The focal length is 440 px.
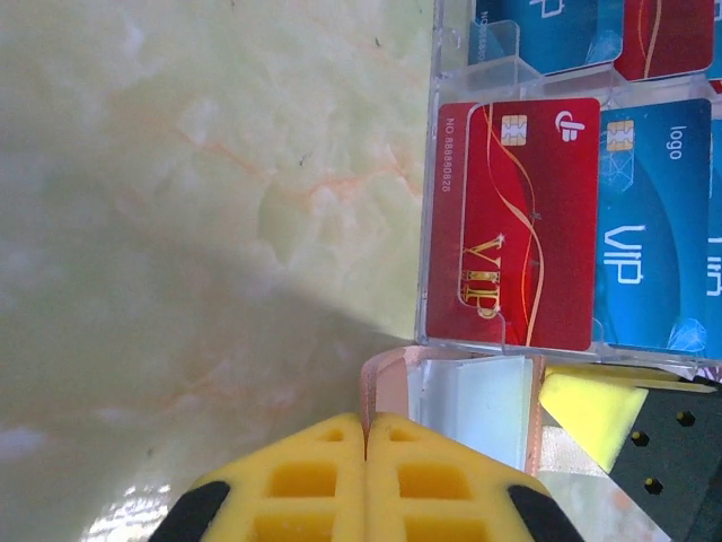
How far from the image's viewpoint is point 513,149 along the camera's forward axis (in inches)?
6.07

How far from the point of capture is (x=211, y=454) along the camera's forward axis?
4.16 inches

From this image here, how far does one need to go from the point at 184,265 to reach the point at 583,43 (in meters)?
0.15

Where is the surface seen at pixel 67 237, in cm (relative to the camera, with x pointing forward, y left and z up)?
(8.4, 5.7, 0.6)

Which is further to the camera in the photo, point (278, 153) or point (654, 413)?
point (654, 413)

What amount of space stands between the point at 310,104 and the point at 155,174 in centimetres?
5.0

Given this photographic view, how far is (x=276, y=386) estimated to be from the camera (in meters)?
0.12

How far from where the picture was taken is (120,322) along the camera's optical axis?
91mm

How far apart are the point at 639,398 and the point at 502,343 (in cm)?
6.3

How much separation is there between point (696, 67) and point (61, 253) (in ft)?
0.62

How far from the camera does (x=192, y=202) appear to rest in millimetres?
102

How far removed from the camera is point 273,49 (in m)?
0.12

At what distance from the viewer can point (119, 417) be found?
0.09 metres

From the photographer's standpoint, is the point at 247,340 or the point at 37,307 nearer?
the point at 37,307

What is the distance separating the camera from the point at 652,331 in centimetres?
14.6

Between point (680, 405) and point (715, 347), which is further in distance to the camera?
point (680, 405)

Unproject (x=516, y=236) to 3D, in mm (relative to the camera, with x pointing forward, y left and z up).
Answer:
(153, -53, 12)

